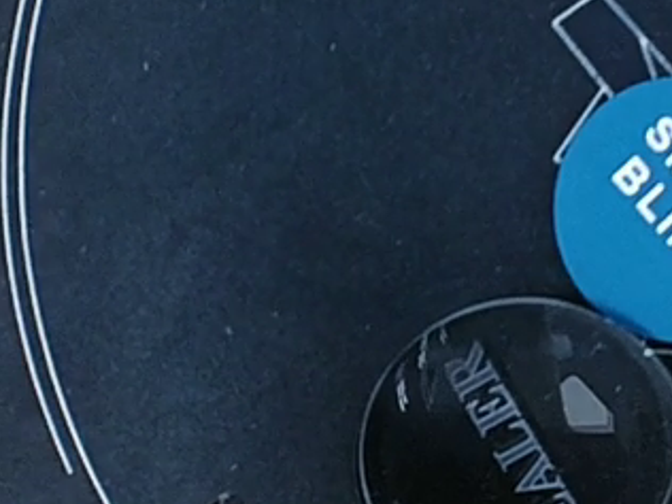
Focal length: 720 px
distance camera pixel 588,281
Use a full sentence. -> Pixel 588,281 sits 0.122 metres from the camera.
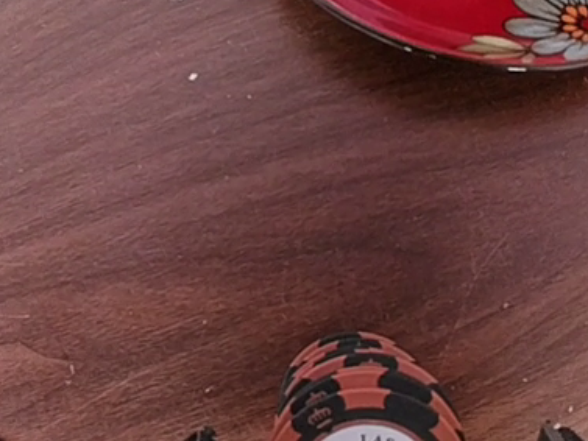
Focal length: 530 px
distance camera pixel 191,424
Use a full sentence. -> Pixel 191,424 sits 0.140 metres from the camera.
